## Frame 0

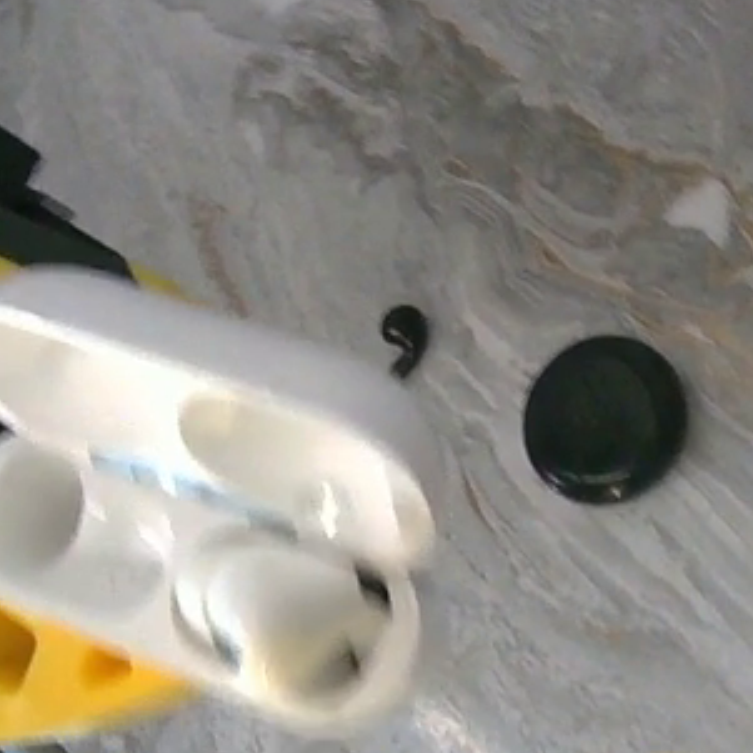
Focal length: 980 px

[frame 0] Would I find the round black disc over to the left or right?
right

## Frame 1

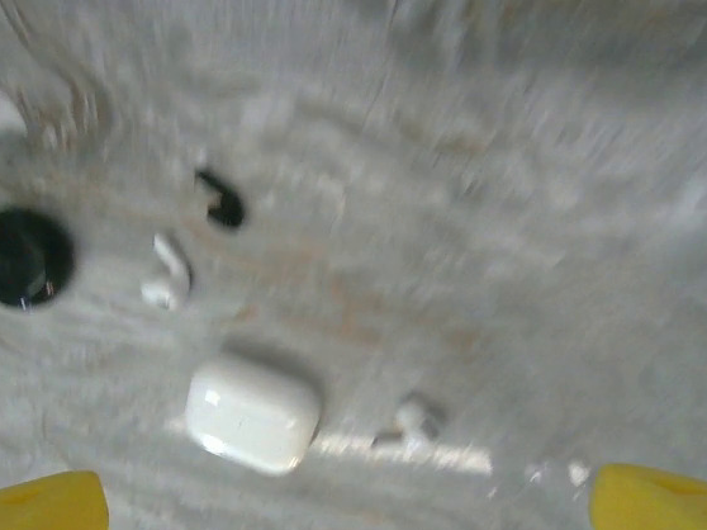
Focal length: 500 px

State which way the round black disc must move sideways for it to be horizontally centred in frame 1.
right

